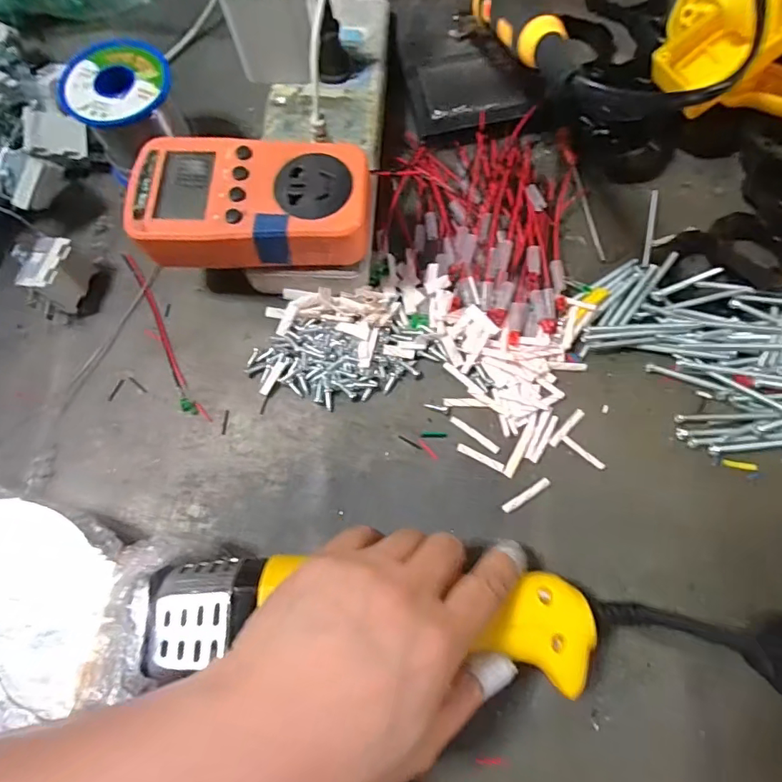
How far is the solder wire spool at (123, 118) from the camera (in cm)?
32.3
